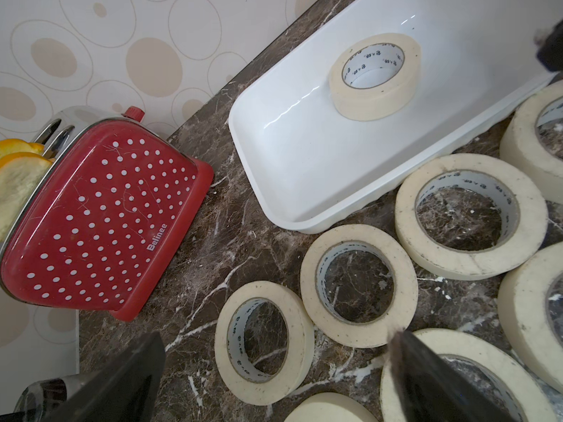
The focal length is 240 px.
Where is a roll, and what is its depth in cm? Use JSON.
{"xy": [476, 172], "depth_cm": 23.5}
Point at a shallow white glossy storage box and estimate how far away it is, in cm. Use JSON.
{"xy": [323, 162], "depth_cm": 35.1}
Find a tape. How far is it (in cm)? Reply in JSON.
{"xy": [519, 311], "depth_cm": 18.9}
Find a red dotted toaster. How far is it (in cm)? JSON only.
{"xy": [88, 246], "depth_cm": 30.2}
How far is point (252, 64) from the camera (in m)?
0.516
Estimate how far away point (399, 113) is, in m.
0.327
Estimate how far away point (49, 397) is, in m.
0.280
